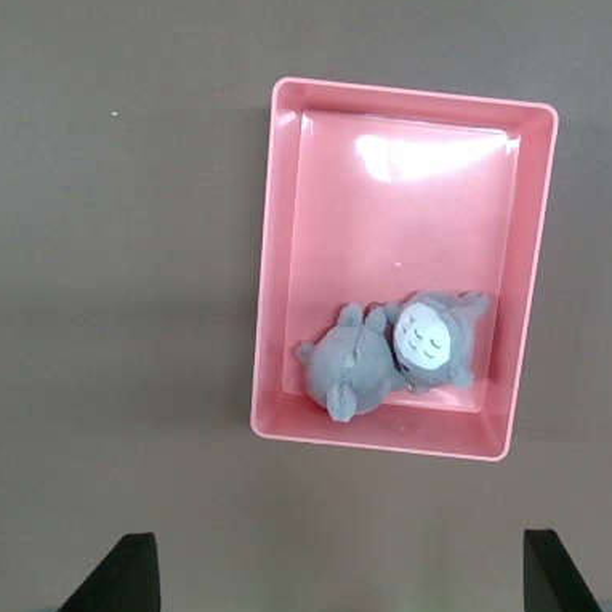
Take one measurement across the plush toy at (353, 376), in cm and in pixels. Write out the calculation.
Actual size: about 9.2 cm
Edges: (337, 323), (364, 412)
Size in the image = sqrt((364 - 337)^2 + (412 - 323)^2) = 93 px
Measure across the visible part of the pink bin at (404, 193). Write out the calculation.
Actual size: about 32.3 cm
Edges: (380, 448), (417, 92)
Size in the image = sqrt((417 - 380)^2 + (448 - 92)^2) = 358 px
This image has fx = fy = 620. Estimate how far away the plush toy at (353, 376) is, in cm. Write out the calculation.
Distance from the camera = focal length * actual size / size in the image = 620 * 9.2 / 93 = 61.3 cm
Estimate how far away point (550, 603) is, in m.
0.123
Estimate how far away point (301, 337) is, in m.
0.662
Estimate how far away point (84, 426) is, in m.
0.685
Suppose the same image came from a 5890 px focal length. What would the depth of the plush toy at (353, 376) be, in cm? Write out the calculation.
Distance from the camera = focal length * actual size / size in the image = 5890 * 9.2 / 93 = 582.7 cm
